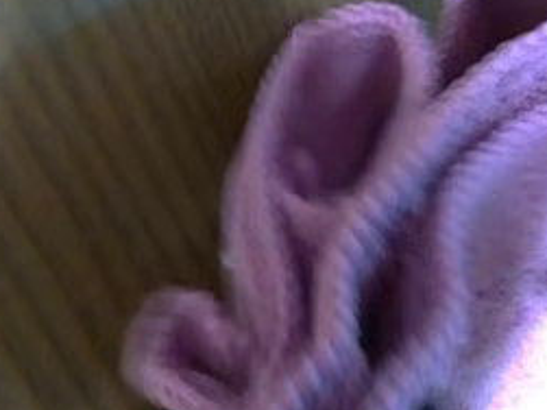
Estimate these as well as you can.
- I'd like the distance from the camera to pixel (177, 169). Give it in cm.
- 14.3 cm
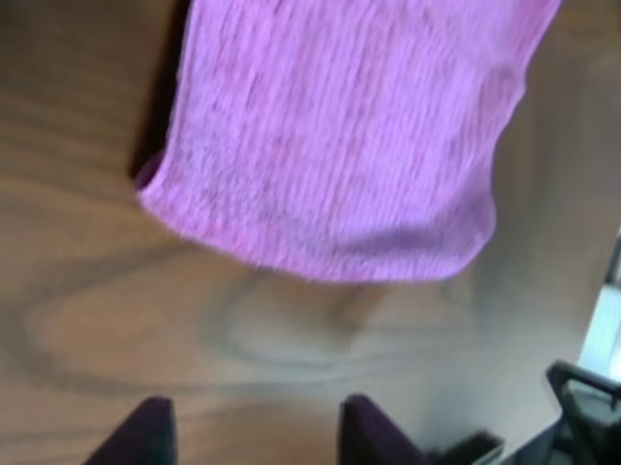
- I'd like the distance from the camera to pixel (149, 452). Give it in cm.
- 8.1 cm
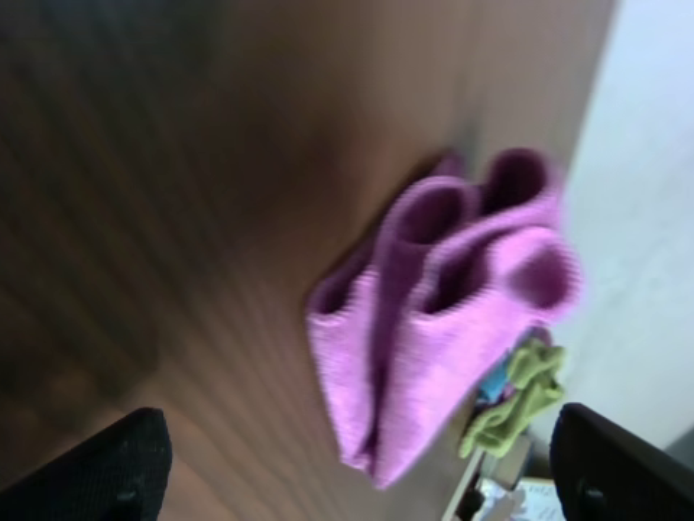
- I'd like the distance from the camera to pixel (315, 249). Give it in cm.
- 15.3 cm
